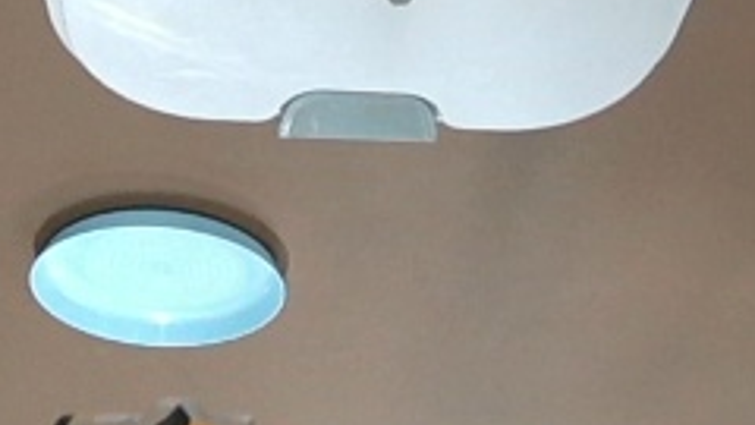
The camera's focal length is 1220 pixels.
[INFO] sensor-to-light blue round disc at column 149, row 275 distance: 903 millimeters
